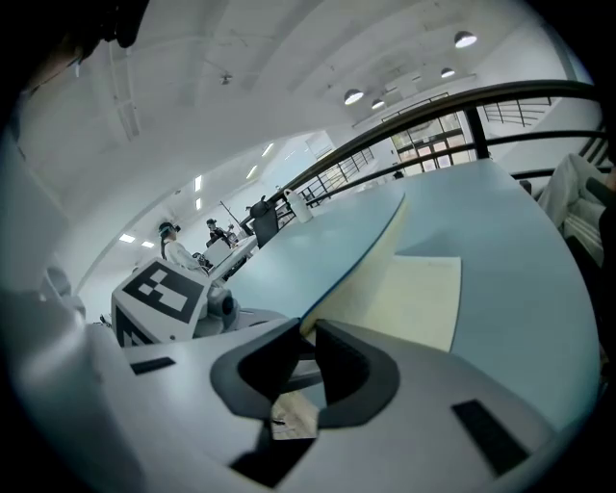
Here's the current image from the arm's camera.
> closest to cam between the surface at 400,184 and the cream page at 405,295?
the cream page at 405,295
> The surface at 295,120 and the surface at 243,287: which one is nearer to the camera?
the surface at 243,287
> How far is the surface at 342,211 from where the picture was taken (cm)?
64.8 cm
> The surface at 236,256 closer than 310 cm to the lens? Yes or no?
yes
